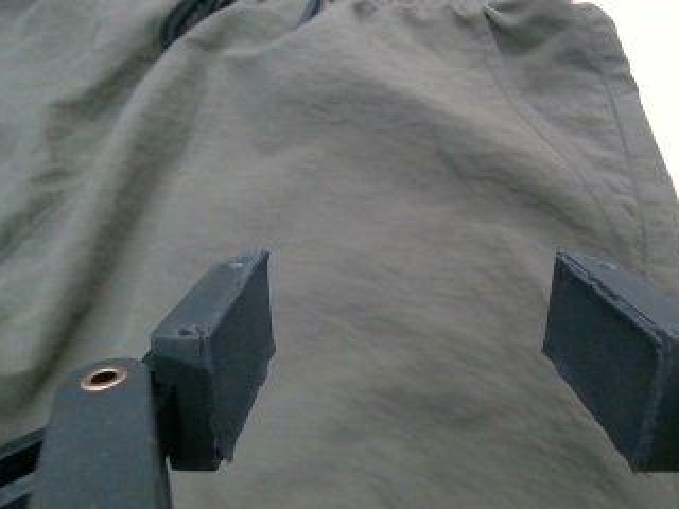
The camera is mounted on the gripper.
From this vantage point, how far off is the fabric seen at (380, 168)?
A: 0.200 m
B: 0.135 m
A
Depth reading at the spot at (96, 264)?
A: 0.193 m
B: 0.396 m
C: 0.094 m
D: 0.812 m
A
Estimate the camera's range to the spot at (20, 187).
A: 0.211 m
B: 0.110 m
A
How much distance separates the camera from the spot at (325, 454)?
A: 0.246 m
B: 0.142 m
B
